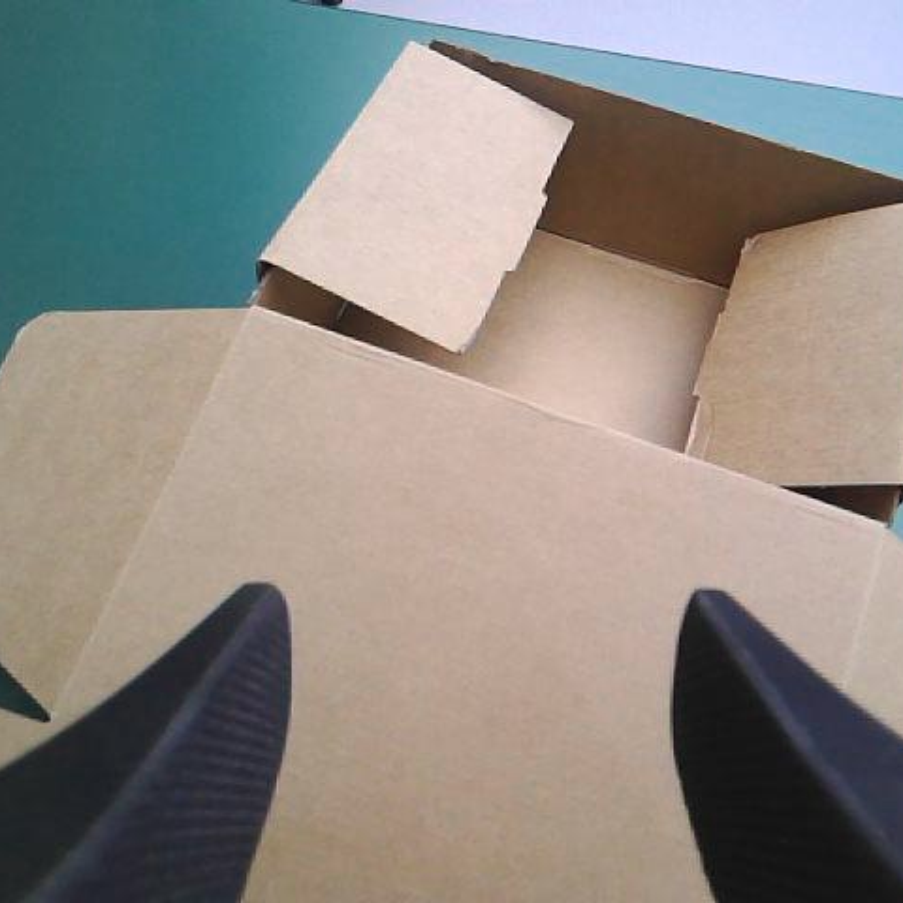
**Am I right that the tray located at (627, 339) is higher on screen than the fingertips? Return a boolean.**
True

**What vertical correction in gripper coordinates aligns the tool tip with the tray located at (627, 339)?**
Down: 0.068 meters

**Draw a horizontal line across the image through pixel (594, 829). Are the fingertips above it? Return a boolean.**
True

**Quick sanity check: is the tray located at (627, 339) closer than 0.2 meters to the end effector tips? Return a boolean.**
False

